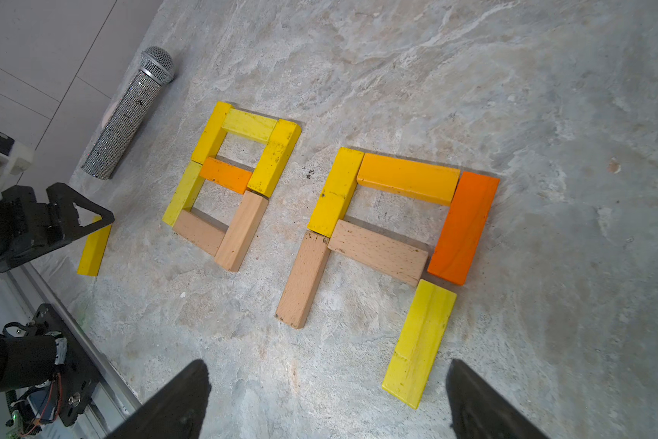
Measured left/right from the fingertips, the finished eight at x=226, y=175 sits thirteen centimetres left.
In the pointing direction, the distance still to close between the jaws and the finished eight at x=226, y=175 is twenty-six centimetres.
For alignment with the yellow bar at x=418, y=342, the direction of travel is right.
